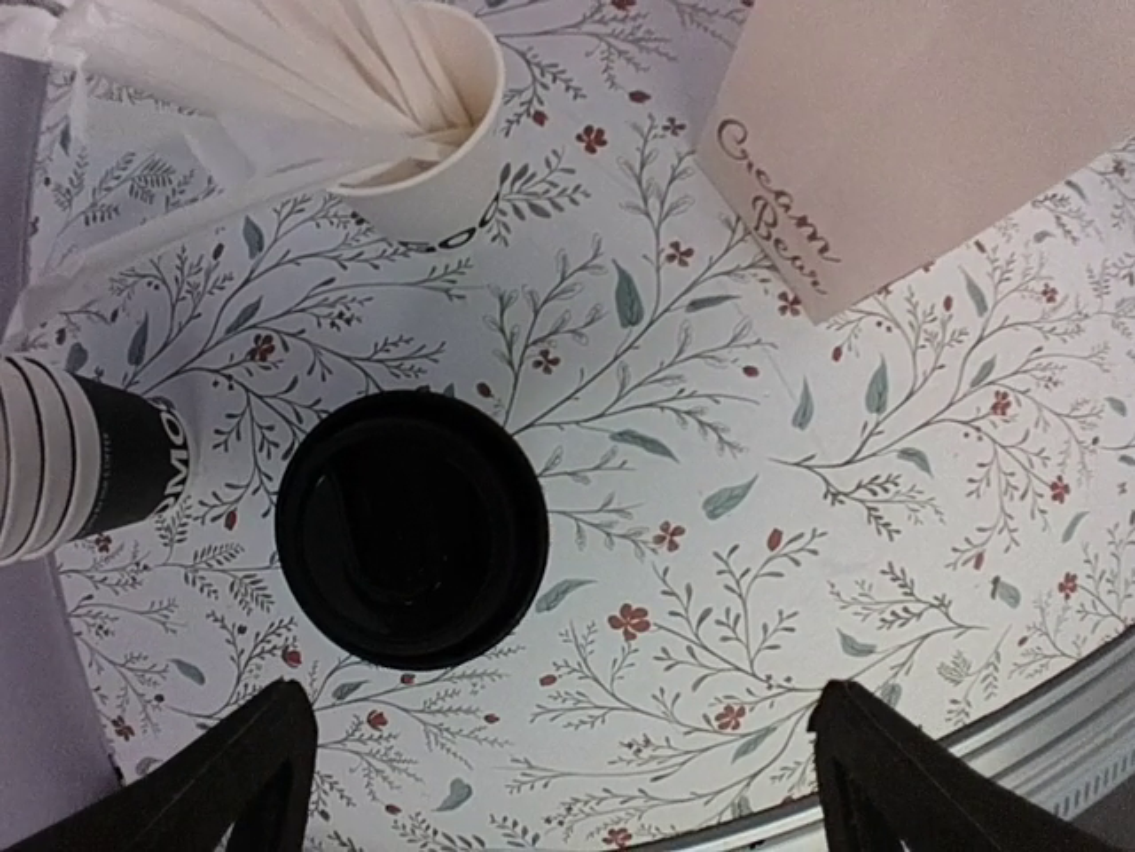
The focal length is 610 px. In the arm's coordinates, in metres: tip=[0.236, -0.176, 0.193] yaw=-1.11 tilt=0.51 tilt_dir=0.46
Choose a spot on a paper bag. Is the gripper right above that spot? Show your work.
Paper bag: pixel (880, 128)
Going straight down, the gripper lands at: (565, 552)
Gap right in the image ≈ 0.104 m
Gap up in the image ≈ 0.149 m
Image right, in the arm's axes = (cos(yaw), sin(yaw)) = (cos(-1.11), sin(-1.11)) = (0.445, -0.896)
Image up, in the arm's axes = (-sin(yaw), cos(yaw)) = (0.896, 0.445)
Move = gap right × image right + gap up × image up = 0.104 × (0.445, -0.896) + 0.149 × (0.896, 0.445) = (0.180, -0.027) m
Target = tip + move = (0.236, -0.176) + (0.180, -0.027) = (0.416, -0.203) m
Distance to move = √(0.180² + (-0.027)²) = 0.182 m
Lined up (within 0.02 m)? 0.182 ≥ 0.02, so no
